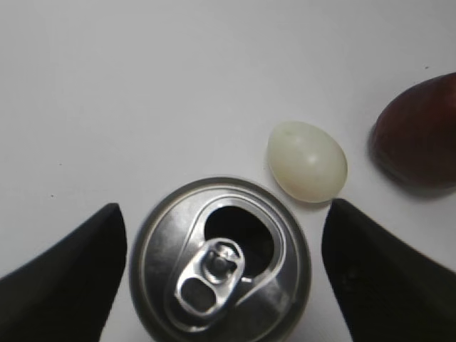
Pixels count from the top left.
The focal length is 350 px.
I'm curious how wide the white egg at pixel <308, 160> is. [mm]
54 mm
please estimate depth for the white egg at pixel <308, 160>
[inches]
8.3 in
